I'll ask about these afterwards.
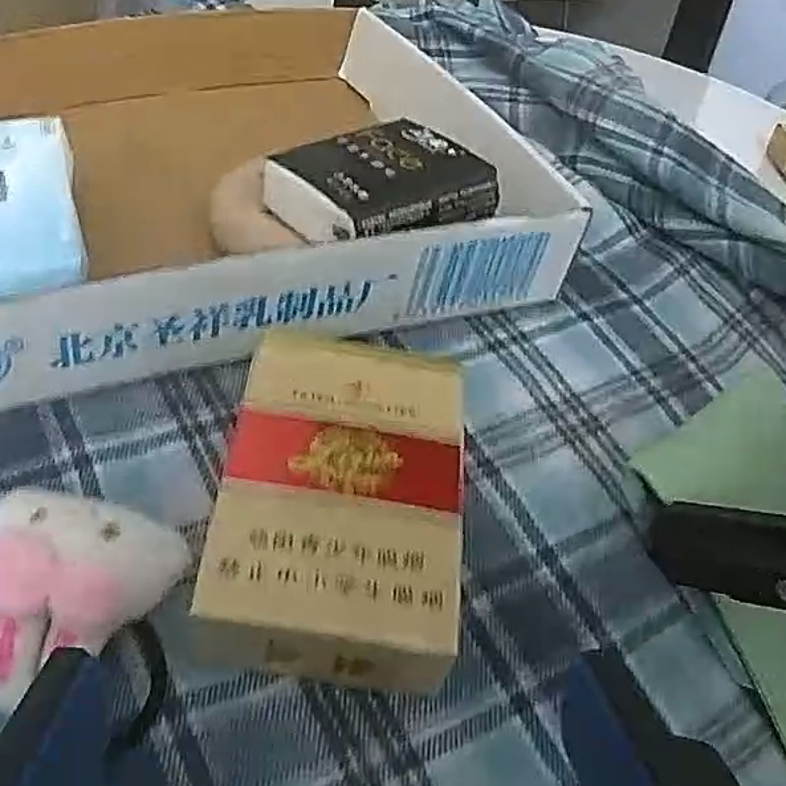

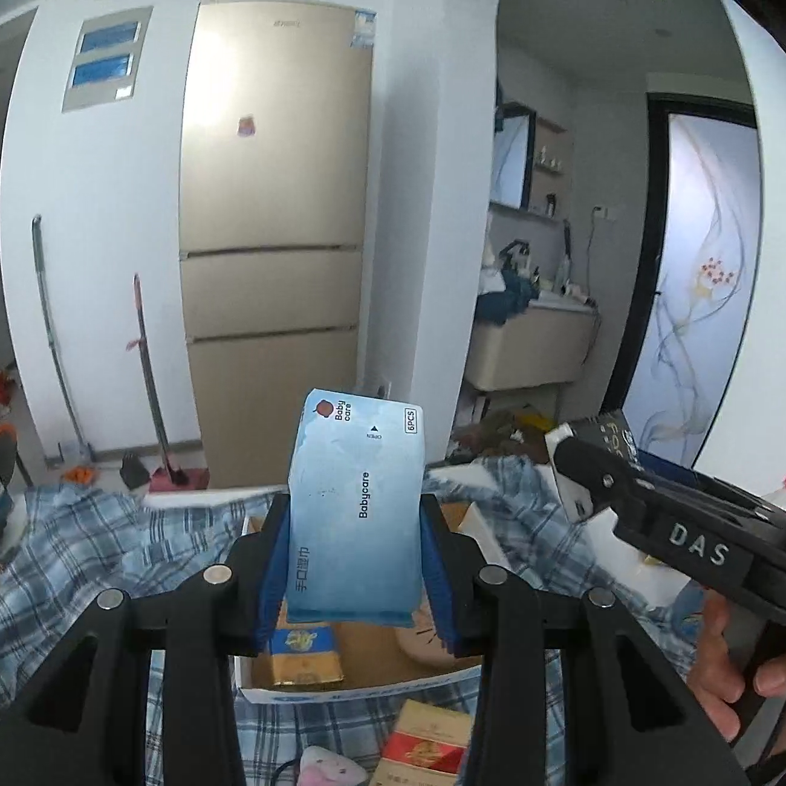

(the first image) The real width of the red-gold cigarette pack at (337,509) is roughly 5.6 centimetres.
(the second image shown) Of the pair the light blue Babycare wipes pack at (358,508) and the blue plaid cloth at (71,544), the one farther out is the blue plaid cloth.
